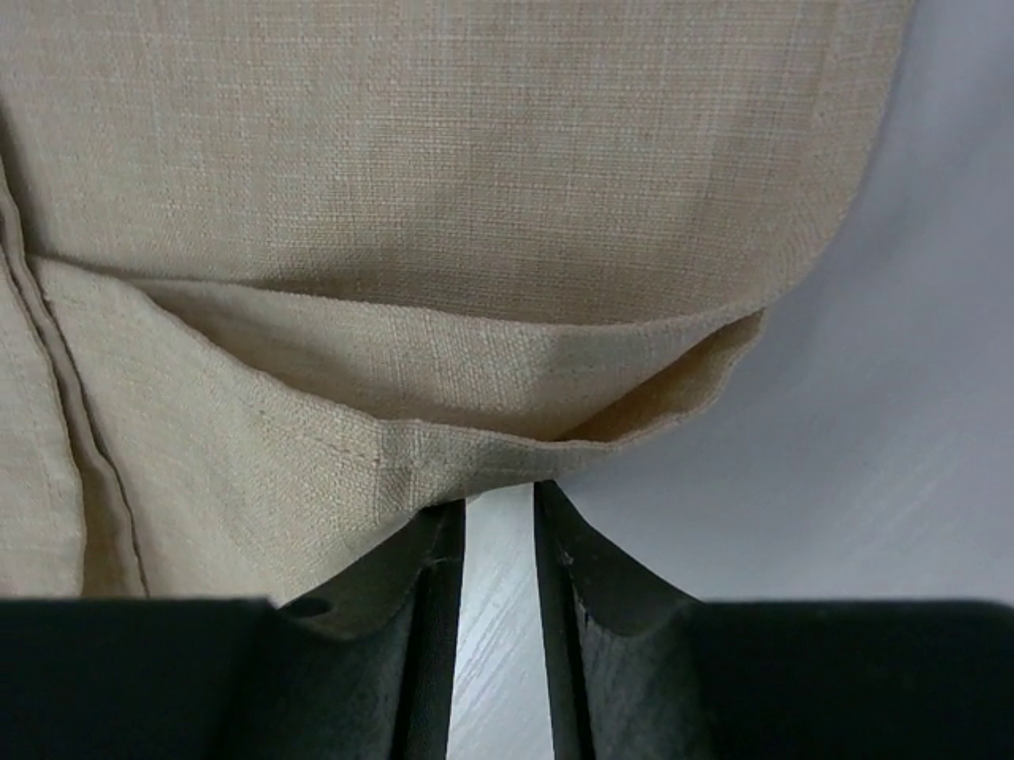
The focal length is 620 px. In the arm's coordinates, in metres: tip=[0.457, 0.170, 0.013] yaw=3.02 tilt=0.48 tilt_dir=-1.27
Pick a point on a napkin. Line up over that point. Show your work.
Napkin: pixel (446, 190)
Going straight down, the gripper lands at: (493, 462)
Offset right in the image ≈ -0.012 m
Offset up in the image ≈ 0.062 m
Image right, in the arm's axes = (cos(yaw), sin(yaw)) = (cos(3.02), sin(3.02)) = (-0.993, 0.121)
Image up, in the arm's axes = (-sin(yaw), cos(yaw)) = (-0.121, -0.993)
Move = offset right · image right + offset up · image up = -0.012 · (-0.993, 0.121) + 0.062 · (-0.121, -0.993) = (0.004, -0.063) m
Target = tip + move = (0.457, 0.170) + (0.004, -0.063) = (0.461, 0.107) m
Length of the move = √(0.004² + (-0.063)²) = 0.063 m
Lined up to begin with (within 0.02 m)? 0.063 ≥ 0.02, so no
